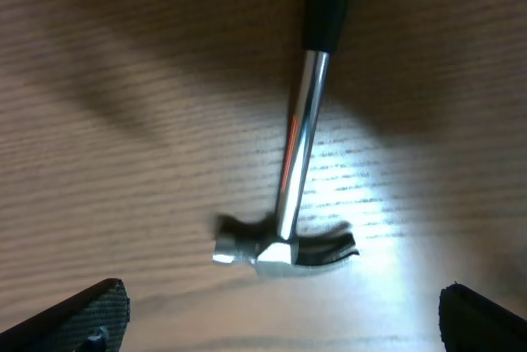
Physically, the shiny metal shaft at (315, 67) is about 3.2 in in length.
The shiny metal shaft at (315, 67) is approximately 0.4 in in width.
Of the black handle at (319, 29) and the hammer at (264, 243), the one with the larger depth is the hammer.
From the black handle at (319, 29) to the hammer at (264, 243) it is 3.7 in.
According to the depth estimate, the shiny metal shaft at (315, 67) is 4.8 in from the camera.
